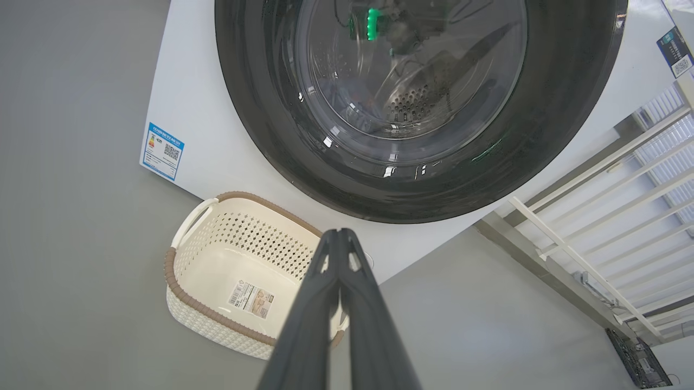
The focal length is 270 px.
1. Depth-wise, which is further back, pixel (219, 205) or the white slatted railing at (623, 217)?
The white slatted railing at (623, 217)
